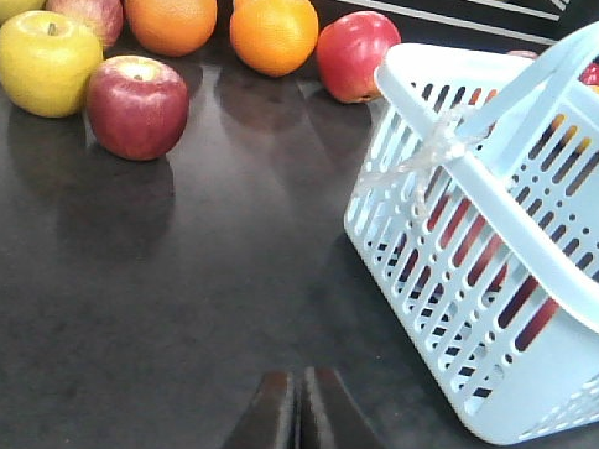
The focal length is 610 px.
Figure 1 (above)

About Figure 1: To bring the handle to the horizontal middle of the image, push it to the left.
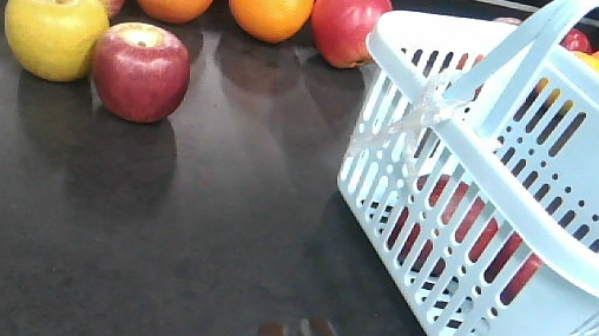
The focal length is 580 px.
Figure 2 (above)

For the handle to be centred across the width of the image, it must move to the left.
